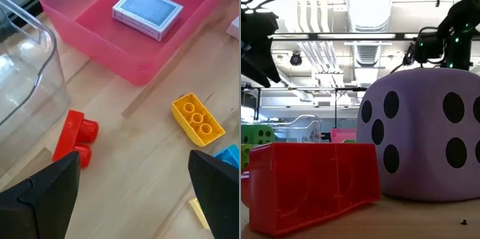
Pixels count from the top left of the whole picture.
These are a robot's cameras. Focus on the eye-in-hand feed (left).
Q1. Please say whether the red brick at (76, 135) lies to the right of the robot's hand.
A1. no

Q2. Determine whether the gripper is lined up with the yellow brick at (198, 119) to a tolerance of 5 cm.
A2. no

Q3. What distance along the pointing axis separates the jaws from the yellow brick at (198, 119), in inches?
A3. about 5.9 in

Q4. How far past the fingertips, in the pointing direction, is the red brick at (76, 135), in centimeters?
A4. about 12.7 cm

